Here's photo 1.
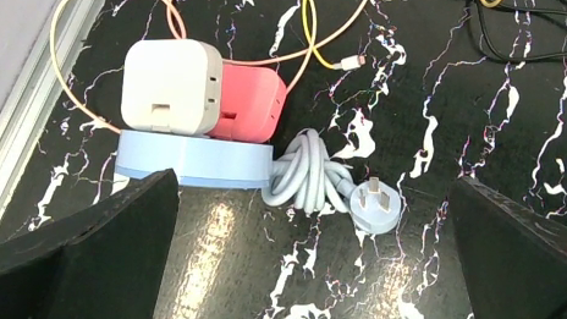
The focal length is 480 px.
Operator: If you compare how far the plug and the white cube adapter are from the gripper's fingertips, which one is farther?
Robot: The plug.
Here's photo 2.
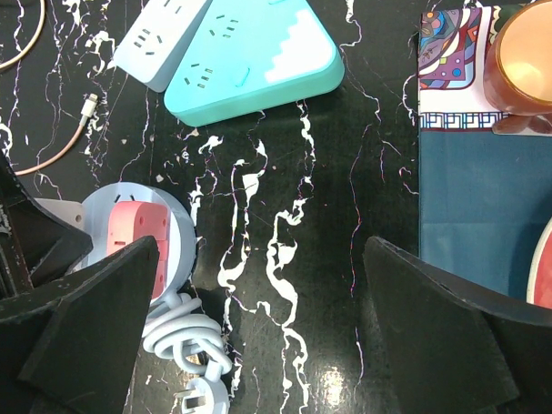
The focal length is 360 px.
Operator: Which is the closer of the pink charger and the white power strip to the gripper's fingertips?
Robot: The pink charger.
